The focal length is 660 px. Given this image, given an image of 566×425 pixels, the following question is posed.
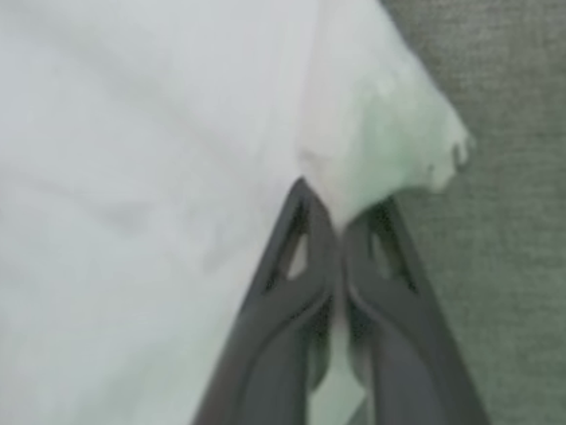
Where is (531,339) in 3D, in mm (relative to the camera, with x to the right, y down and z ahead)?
(44, 22, 115)

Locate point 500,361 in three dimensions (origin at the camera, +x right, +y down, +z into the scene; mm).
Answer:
(39, 26, 117)

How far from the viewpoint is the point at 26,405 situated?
134 millimetres

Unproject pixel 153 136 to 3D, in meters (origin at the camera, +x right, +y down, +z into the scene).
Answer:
(-0.023, -0.014, 0.120)

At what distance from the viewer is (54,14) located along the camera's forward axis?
12.6 centimetres

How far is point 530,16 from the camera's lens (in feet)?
0.35

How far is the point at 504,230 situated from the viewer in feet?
0.37

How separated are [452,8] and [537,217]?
3.9 cm

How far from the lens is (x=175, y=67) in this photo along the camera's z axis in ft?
0.39

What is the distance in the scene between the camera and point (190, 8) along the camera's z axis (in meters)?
0.12

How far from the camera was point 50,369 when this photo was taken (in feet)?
0.43

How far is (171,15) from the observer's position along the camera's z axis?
4.63 inches

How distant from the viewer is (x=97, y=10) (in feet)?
0.41
